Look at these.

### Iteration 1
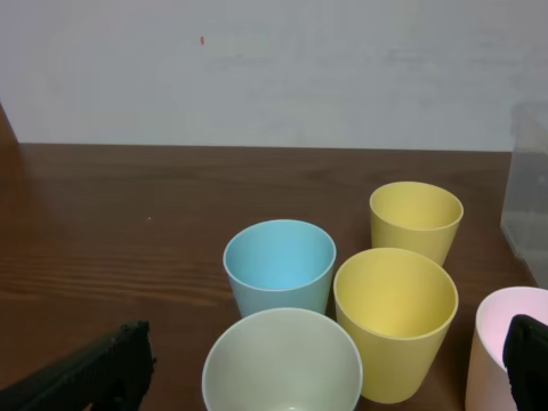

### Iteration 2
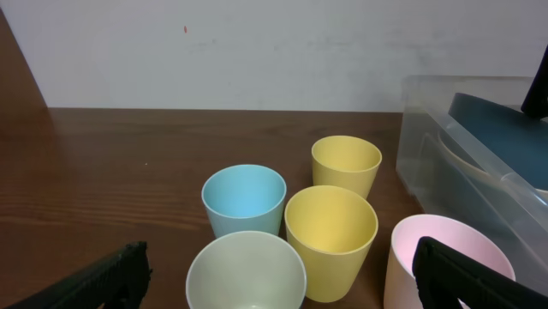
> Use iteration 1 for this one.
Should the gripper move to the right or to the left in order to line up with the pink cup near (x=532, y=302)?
Right.
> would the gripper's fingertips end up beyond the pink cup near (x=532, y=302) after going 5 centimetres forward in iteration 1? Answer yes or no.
No.
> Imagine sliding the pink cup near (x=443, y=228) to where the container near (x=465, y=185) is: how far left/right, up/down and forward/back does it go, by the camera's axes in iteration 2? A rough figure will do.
3 centimetres right, 3 centimetres up and 2 centimetres forward.
